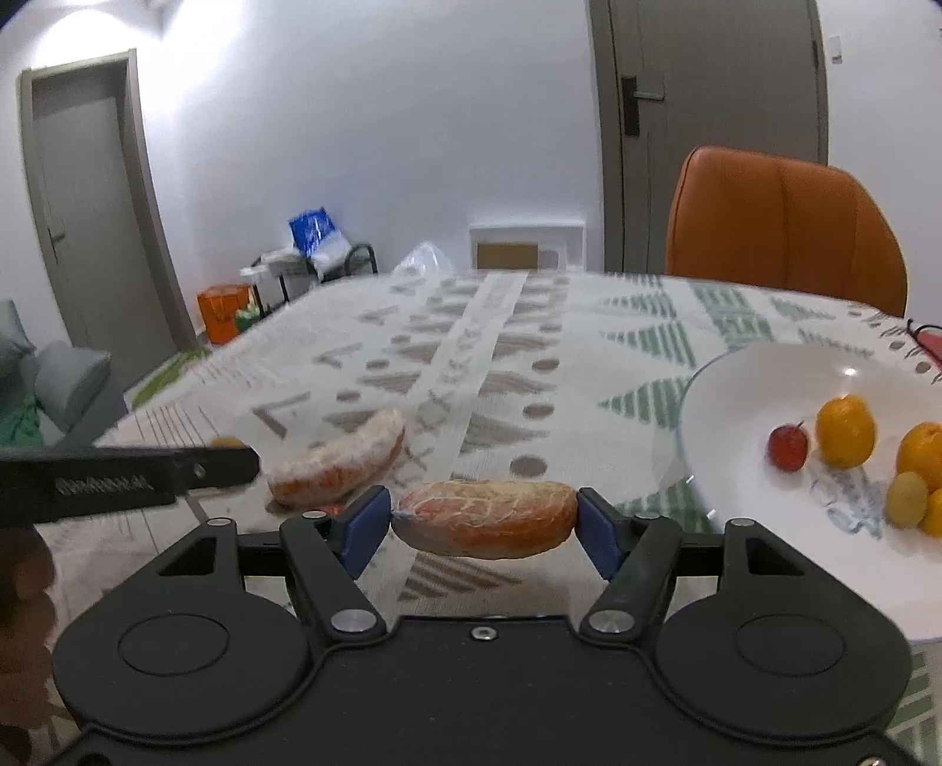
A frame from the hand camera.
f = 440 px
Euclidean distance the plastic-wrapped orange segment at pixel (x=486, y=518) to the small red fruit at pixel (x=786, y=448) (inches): 6.5
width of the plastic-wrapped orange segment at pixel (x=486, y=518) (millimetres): 24
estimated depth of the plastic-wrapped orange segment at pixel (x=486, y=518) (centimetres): 12.0
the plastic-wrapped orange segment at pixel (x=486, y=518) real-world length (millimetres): 54
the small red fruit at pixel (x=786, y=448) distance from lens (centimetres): 18.2
